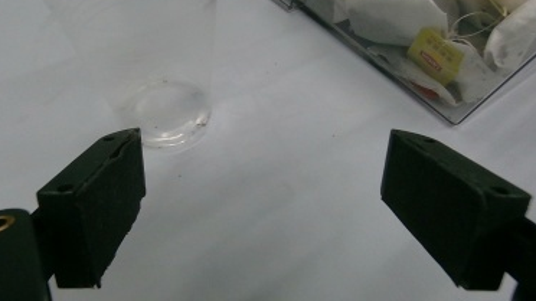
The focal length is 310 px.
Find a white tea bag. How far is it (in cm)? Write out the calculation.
Location: (389, 19)
Edges: (350, 21), (447, 21)
Apparent size = 447 - 350 = 97 px
True size ≈ 5.5 cm
Depth = focal length · true size / apparent size = 310 · 5.5 / 97 = 17.6 cm
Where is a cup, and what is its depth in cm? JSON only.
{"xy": [130, 2], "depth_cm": 8.5}
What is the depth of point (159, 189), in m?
0.145
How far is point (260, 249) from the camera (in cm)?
13.0
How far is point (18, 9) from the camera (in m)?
0.226
